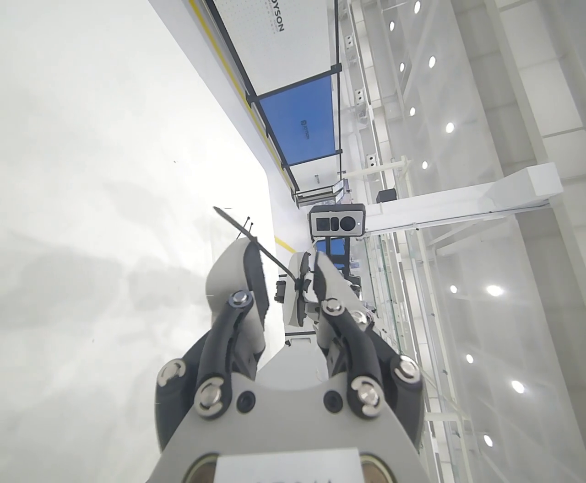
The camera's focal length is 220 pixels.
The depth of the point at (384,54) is 4.27 metres.
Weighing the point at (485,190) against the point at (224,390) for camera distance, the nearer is the point at (224,390).
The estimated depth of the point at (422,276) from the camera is 4.55 metres.
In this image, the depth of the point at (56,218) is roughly 0.16 metres.
